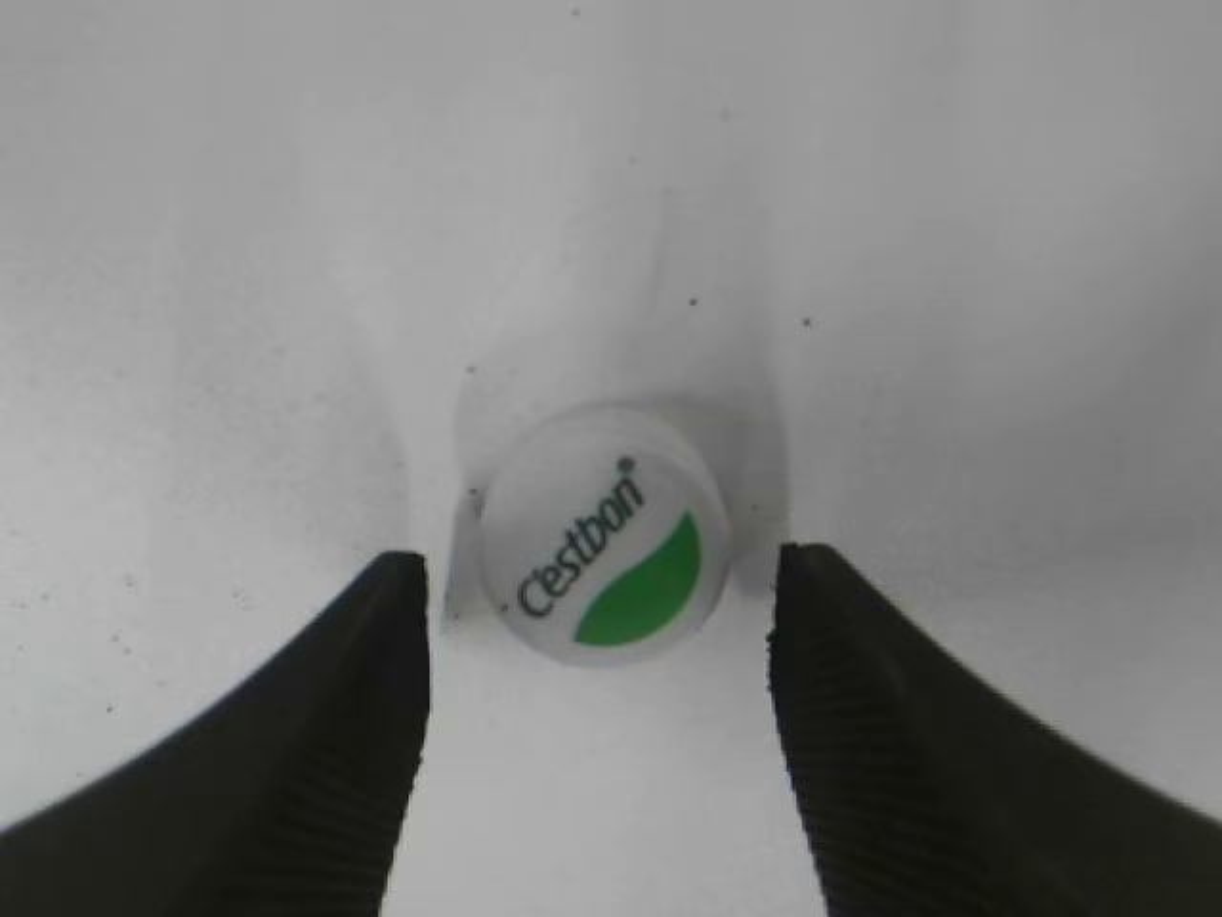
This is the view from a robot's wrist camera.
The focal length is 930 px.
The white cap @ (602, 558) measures 1.2 in across.
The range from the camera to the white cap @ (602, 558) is 4.2 in.
